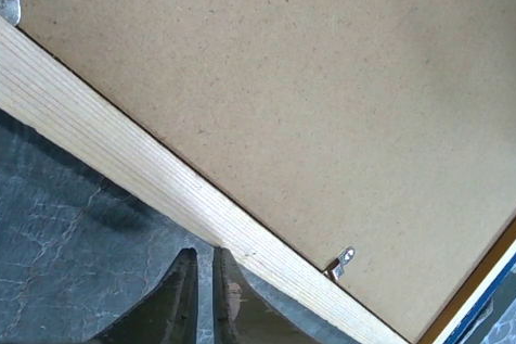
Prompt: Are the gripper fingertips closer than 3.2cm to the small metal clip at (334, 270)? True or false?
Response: False.

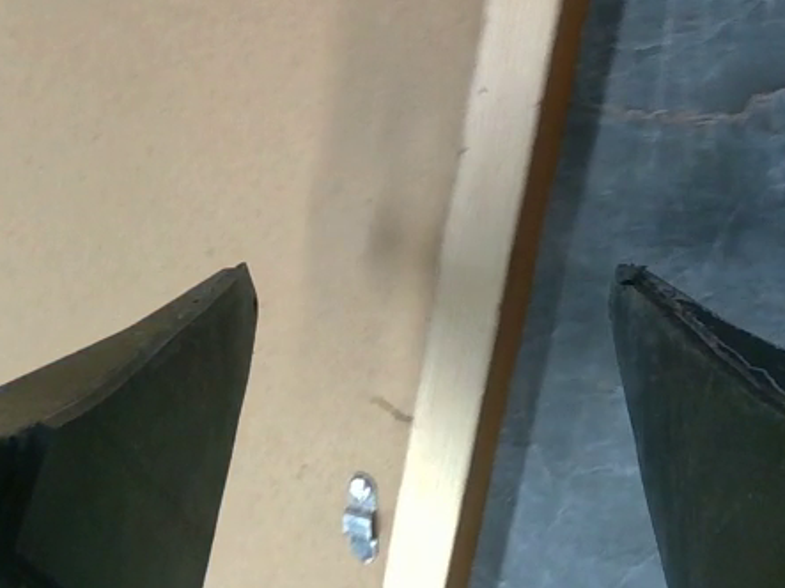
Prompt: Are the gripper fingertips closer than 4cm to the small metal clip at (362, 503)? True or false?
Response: False.

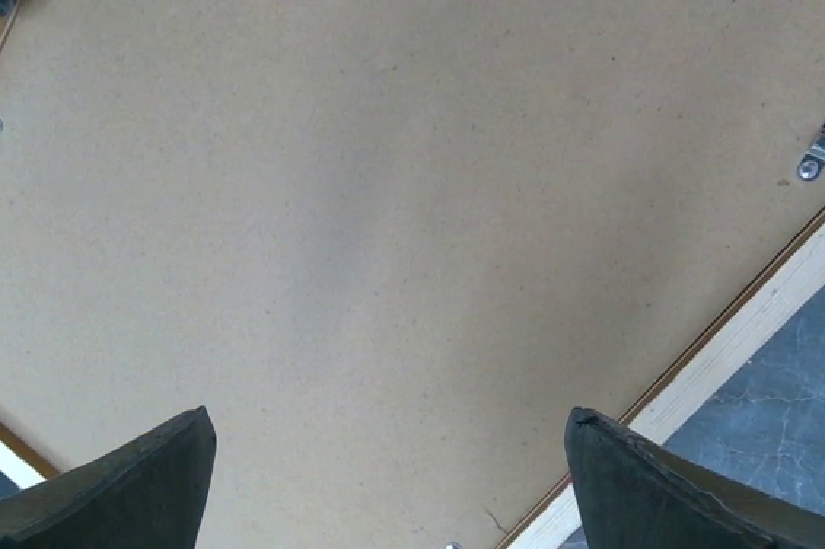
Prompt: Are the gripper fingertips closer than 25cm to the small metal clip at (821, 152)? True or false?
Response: True.

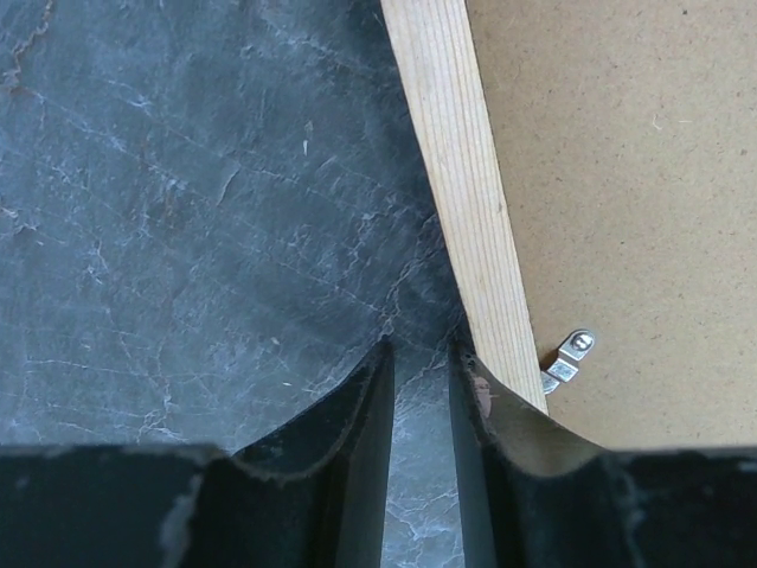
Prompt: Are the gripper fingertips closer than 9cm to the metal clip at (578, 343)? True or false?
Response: True.

